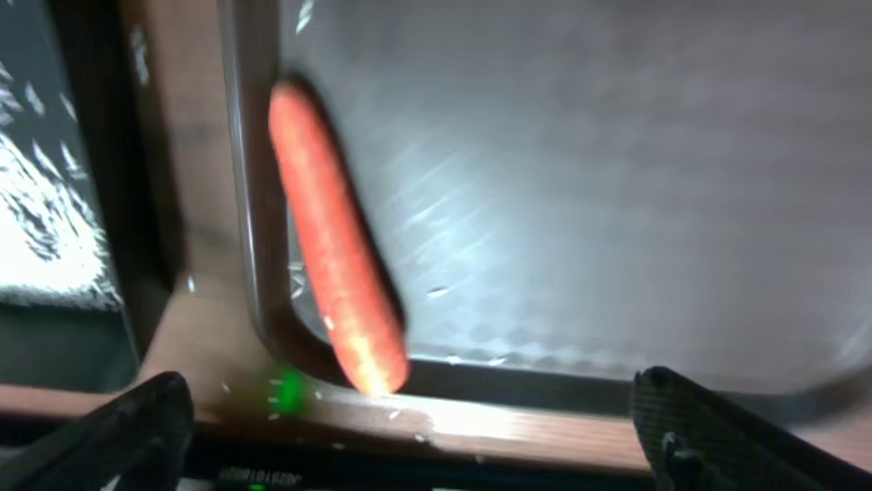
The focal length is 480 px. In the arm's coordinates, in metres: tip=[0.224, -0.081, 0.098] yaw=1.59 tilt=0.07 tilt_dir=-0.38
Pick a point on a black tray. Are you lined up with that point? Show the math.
Black tray: pixel (607, 115)
Spot straight below the gripper: (419, 177)
Offset right in the image ≈ 0.067 m
Offset up in the image ≈ 0.026 m
Image right, in the arm's axes = (cos(yaw), sin(yaw)) = (cos(1.59), sin(1.59)) = (-0.019, 1.000)
Image up, in the arm's axes = (-sin(yaw), cos(yaw)) = (-1.000, -0.019)
Move = offset right * image right + offset up * image up = 0.067 * (-0.019, 1.000) + 0.026 * (-1.000, -0.019) = (-0.027, 0.067) m
Target = tip + move = (0.224, -0.081) + (-0.027, 0.067) = (0.197, -0.014) m
Length of the move = sqrt((-0.027)^2 + 0.067^2) = 0.072 m
Lined up (within 0.02 m)? 0.072 >= 0.02, so no
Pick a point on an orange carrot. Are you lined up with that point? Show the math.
Orange carrot: pixel (355, 305)
Spot straight below the gripper: (419, 177)
Offset right in the image ≈ -0.025 m
Offset up in the image ≈ -0.048 m
Image right, in the arm's axes = (cos(yaw), sin(yaw)) = (cos(1.59), sin(1.59)) = (-0.019, 1.000)
Image up, in the arm's axes = (-sin(yaw), cos(yaw)) = (-1.000, -0.019)
Move = offset right * image right + offset up * image up = -0.025 * (-0.019, 1.000) + (-0.048) * (-1.000, -0.019) = (0.048, -0.024) m
Target = tip + move = (0.224, -0.081) + (0.048, -0.024) = (0.272, -0.105) m
Length of the move = sqrt(0.048^2 + (-0.024)^2) = 0.054 m
Lined up (within 0.02 m)? 0.054 >= 0.02, so no
